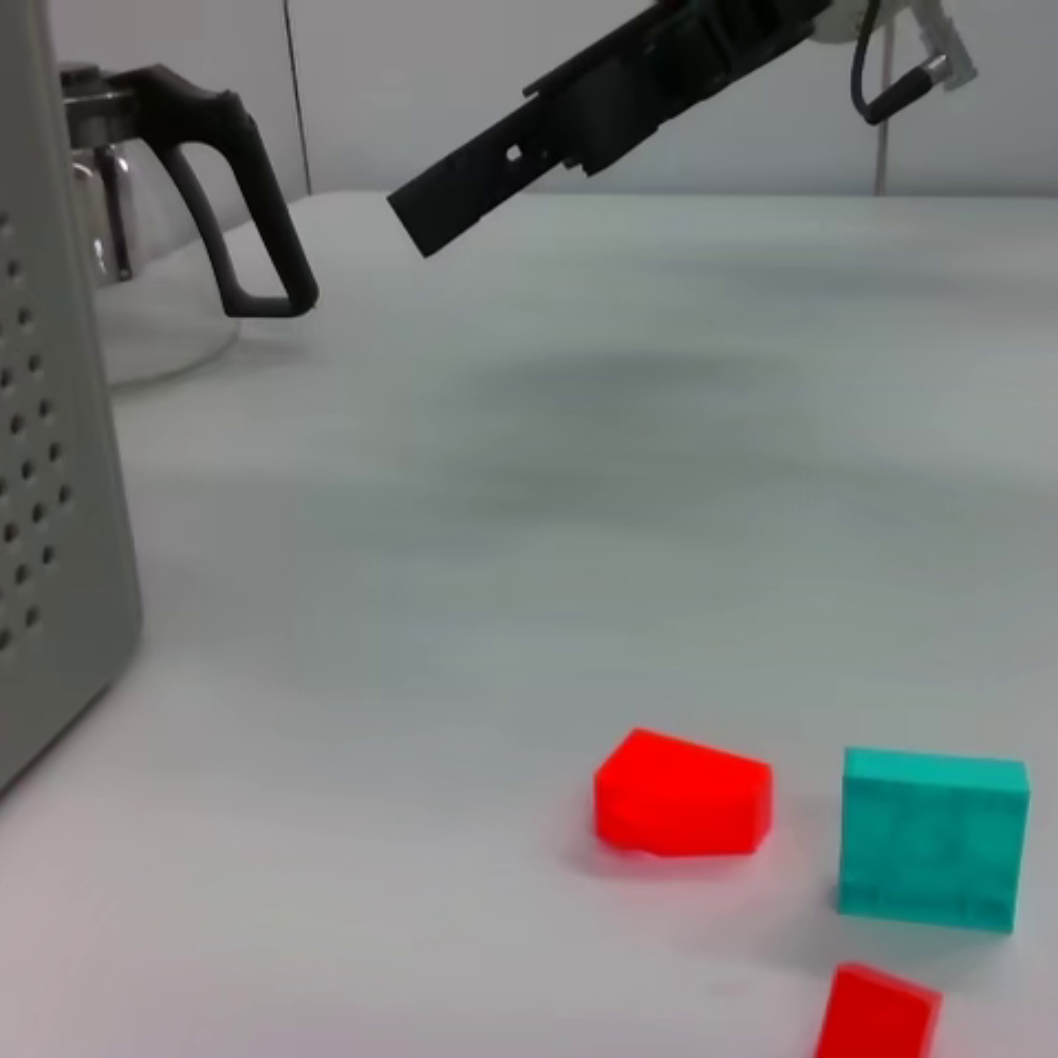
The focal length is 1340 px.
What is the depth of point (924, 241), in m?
0.711
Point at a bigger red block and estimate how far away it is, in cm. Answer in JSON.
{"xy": [668, 794], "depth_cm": 27.0}
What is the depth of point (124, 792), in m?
0.303
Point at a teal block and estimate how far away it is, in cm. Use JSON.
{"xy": [933, 825], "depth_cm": 24.4}
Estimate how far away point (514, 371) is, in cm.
55.5
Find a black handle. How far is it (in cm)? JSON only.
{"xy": [179, 115], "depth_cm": 53.1}
